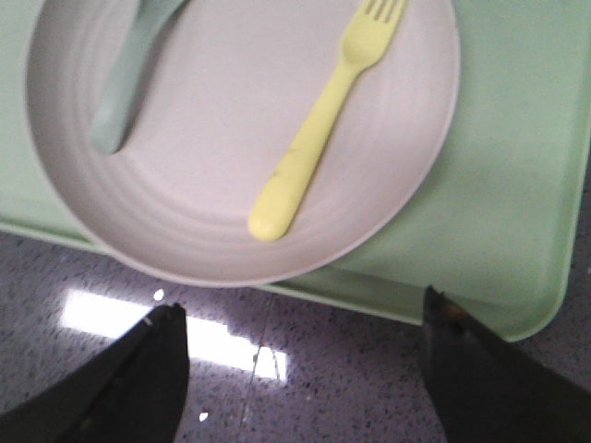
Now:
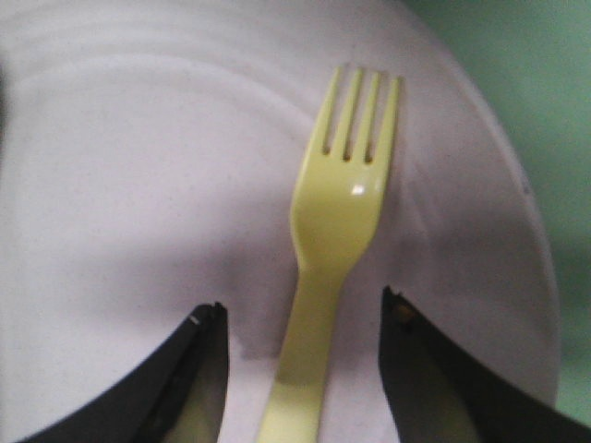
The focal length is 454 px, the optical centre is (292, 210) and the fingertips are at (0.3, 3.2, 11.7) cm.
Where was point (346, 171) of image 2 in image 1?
[375, 21]
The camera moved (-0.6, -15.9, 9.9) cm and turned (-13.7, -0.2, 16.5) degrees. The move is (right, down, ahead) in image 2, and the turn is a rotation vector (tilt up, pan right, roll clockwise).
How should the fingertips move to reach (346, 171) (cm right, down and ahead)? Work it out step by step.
Match in image 1: (375, 21)
Lens distortion: small
Without the rotation = (375, 21) rotated by (13.7, 0.2, -16.5) degrees = (306, -142)
Shift in y = -142 - 171 = -313 px
Pixels from centre = -142 - 210 = -352 px
Depth = (focal length * move down - pixels from centre * move ahead) / shift = (454 * (-15.9) - (-352) * 9.9) / (-313) = (-7218.6 - (-3484.8)) / (-313) = -3733.8 / (-313) = 11.9 cm
Right of the camera = (x - centre x) * depth / focal length = (346 - 292) * 11.9 / 454 = 1.4 cm
Down from the camera = (y - centre y) * depth / focal length = (171 - 210) * 11.9 / 454 = -1.0 cm
From the fingertips = (right, down, depth) - fingertips = (1.4, -1.0, 11.9) - (0.3, 3.2, 11.7) = (1.1, -4.2, 0.2) cm
Between the fingers? no
